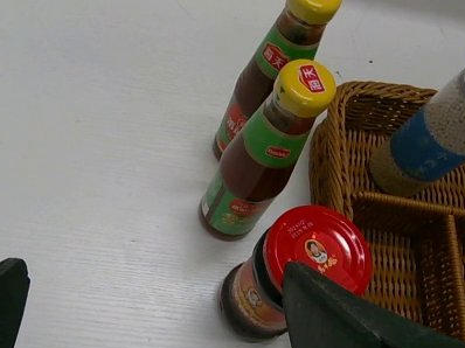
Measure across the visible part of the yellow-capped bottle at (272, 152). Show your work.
Actual span: about 4.1 cm
Opposite edges: (242, 133), (294, 167)
Span in the image = sqrt((294 - 242)^2 + (167 - 133)^2) = 62 px
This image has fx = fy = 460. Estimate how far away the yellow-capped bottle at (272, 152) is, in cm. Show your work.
Depth = focal length * actual span / span in the image = 460 * 4.1 / 62 = 30.4 cm
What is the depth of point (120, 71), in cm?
47.4
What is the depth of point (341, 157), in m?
0.396
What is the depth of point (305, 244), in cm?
27.4
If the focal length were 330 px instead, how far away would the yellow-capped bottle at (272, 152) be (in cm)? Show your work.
Depth = focal length * actual span / span in the image = 330 * 4.1 / 62 = 21.8 cm
